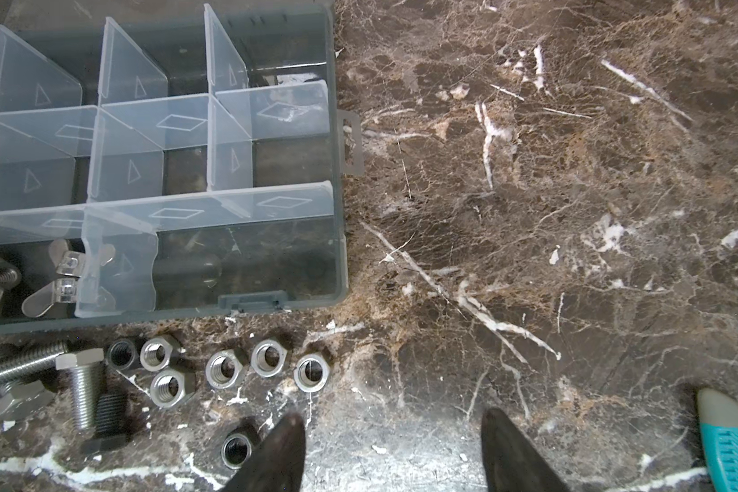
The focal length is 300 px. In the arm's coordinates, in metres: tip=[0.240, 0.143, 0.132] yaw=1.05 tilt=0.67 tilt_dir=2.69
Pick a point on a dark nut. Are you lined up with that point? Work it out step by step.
Dark nut: at (236, 449)
Going straight down, the gripper lands at: (401, 367)
Error right in the image ≈ -0.111 m
Error up in the image ≈ -0.050 m
Image right, in the arm's axes = (cos(yaw), sin(yaw)) = (cos(1.05), sin(1.05)) = (0.498, 0.867)
Image up, in the arm's axes = (-sin(yaw), cos(yaw)) = (-0.867, 0.498)
Move = error right × image right + error up × image up = -0.111 × (0.498, 0.867) + (-0.050) × (-0.867, 0.498) = (-0.012, -0.121) m
Target = tip + move = (0.240, 0.143) + (-0.012, -0.121) = (0.228, 0.022) m
Length of the move = √((-0.012)² + (-0.121)²) = 0.122 m
Lined up (within 0.02 m)? 0.122 ≥ 0.02, so no
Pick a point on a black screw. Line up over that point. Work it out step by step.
Black screw: at (108, 417)
Going straight down, the gripper lands at: (401, 367)
Error right in the image ≈ -0.195 m
Error up in the image ≈ -0.029 m
Image right, in the arm's axes = (cos(yaw), sin(yaw)) = (cos(1.05), sin(1.05)) = (0.498, 0.867)
Image up, in the arm's axes = (-sin(yaw), cos(yaw)) = (-0.867, 0.498)
Move = error right × image right + error up × image up = -0.195 × (0.498, 0.867) + (-0.029) × (-0.867, 0.498) = (-0.072, -0.184) m
Target = tip + move = (0.240, 0.143) + (-0.072, -0.184) = (0.168, -0.041) m
Length of the move = √((-0.072)² + (-0.184)²) = 0.198 m
Already lined up (within 0.02 m)? 0.198 ≥ 0.02, so no
